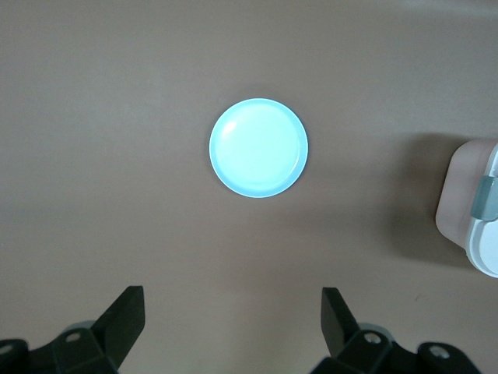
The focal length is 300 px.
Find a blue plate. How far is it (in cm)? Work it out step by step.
Location: (258, 148)
Opposite edges: (208, 148), (308, 148)
Size in pixels = 308 − 208 = 100 px
Actual size ≈ 18.9 cm
Depth = focal length × actual size ÷ size in pixels = 300 × 18.9 ÷ 100 = 56.7 cm
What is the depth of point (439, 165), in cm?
58.4
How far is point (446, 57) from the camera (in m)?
0.550
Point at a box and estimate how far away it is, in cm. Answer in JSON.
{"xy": [476, 209], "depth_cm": 44.7}
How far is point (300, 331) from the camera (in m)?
0.651
